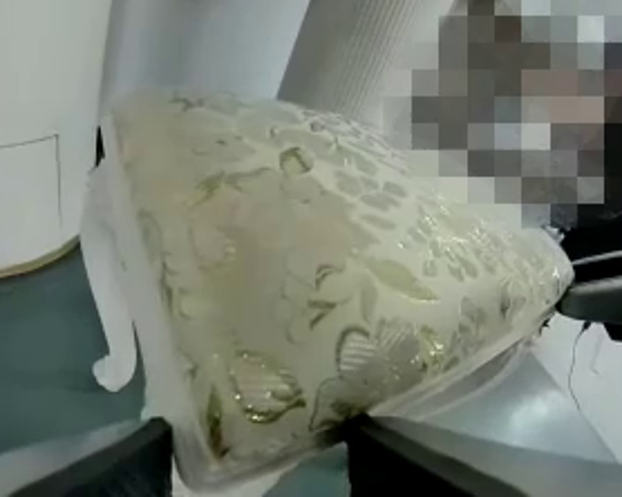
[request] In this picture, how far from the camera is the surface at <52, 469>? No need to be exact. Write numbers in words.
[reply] six centimetres
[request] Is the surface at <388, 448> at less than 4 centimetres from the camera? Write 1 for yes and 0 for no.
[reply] 0
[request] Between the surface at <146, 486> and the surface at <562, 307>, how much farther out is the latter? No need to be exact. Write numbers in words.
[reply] sixteen centimetres
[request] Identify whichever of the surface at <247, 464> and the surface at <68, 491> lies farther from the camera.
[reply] the surface at <247, 464>
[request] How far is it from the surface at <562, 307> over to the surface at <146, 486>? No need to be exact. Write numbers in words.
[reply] thirty centimetres
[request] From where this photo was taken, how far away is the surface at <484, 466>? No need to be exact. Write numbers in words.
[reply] eight centimetres
